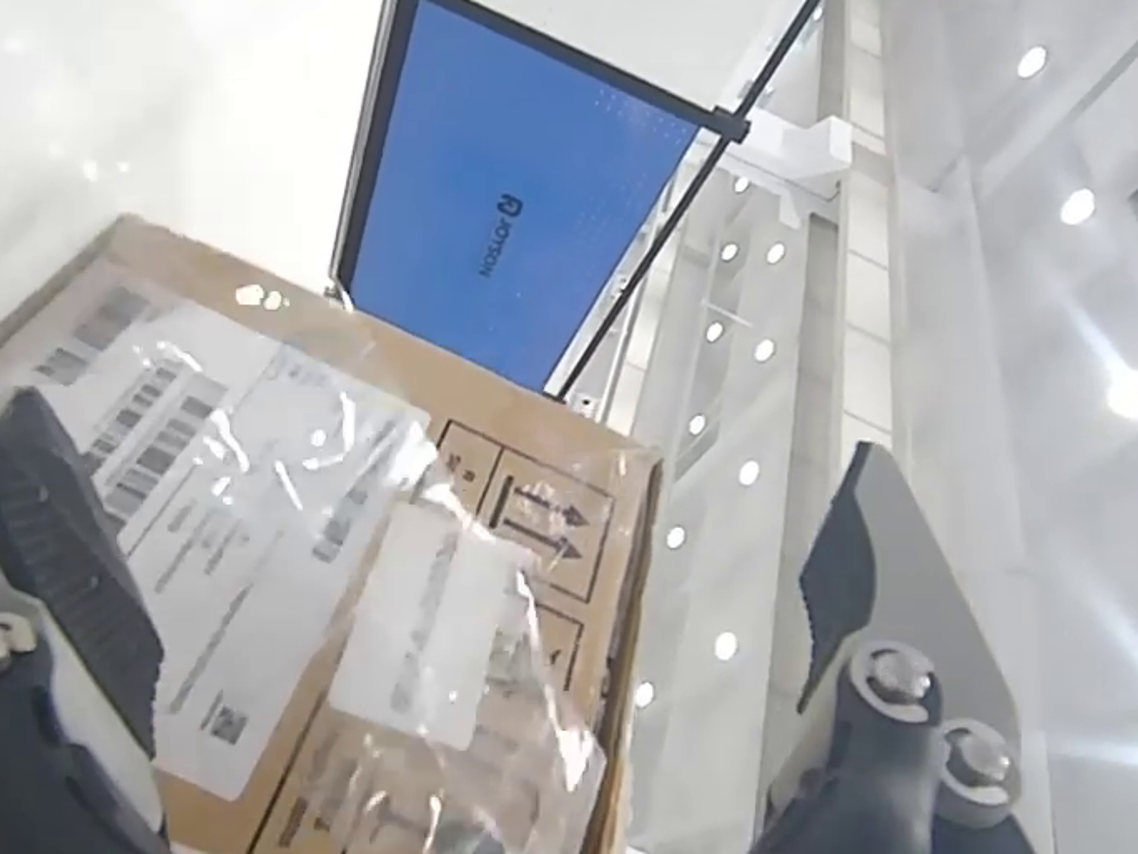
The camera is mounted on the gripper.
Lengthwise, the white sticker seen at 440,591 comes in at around 4.9 cm.
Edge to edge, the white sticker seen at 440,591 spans 3.0 cm.
